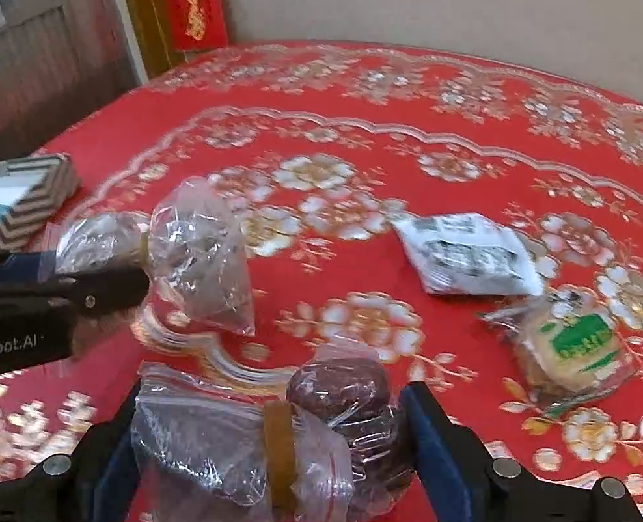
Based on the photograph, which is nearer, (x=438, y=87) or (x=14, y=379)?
(x=14, y=379)

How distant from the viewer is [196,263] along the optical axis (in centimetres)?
16.5

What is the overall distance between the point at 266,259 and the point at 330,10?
56.5cm

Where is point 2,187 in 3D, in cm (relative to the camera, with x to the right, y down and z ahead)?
(-37.9, -9.8, 36.5)

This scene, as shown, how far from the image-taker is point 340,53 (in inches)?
21.90

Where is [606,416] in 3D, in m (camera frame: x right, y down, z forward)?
(0.140, 0.070, 0.146)

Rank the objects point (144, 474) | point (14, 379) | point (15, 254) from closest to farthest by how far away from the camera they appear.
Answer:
point (144, 474), point (15, 254), point (14, 379)

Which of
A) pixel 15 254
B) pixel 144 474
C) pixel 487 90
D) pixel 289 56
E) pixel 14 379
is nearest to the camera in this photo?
pixel 144 474

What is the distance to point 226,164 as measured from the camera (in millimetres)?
327

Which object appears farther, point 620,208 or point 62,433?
point 620,208

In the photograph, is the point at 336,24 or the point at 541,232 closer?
the point at 541,232

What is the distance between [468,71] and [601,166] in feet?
0.825

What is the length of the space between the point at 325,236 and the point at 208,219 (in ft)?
0.315

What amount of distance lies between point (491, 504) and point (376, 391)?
0.149 ft

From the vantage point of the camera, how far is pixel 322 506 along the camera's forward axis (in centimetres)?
8.1

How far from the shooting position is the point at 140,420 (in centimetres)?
8.5

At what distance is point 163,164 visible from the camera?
34.3cm

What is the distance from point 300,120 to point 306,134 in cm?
3.2

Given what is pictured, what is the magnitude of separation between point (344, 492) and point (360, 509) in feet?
0.068

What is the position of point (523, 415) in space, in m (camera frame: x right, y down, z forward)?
(0.093, 0.067, 0.155)

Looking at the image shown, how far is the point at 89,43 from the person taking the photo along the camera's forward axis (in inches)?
24.97

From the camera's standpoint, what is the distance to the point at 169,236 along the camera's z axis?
16.6 centimetres

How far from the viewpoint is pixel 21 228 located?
269 mm
